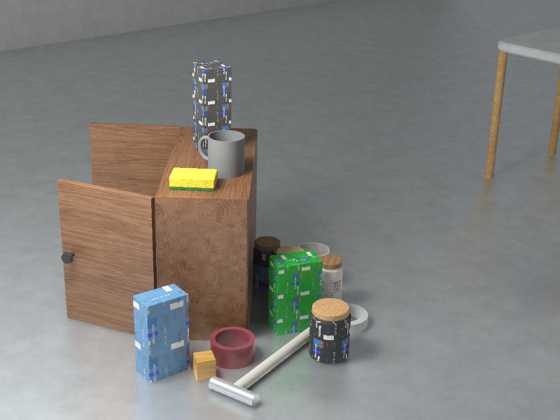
Let me check the distance from the block seen at (x=204, y=365) to the jar seen at (x=332, y=276). Round it. Tell me briefly.
Answer:
roughly 42 centimeters
Let me check the distance from the point at (x=329, y=46) to the point at (x=88, y=243). Round it. Tell me briefly.
Answer:
roughly 301 centimeters
Let me check the distance from the box seen at (x=211, y=99) to the point at (x=2, y=337). Round it. Tell me briefly.
Answer:
roughly 72 centimeters
Let me check the distance from the point at (x=146, y=173) to the point at (x=198, y=99). Round it. Tell me briefly.
Answer:
roughly 36 centimeters
Let me check the distance from the point at (x=212, y=339) to the point at (x=35, y=90). Round it. Tell me briefly.
Answer:
roughly 228 centimeters
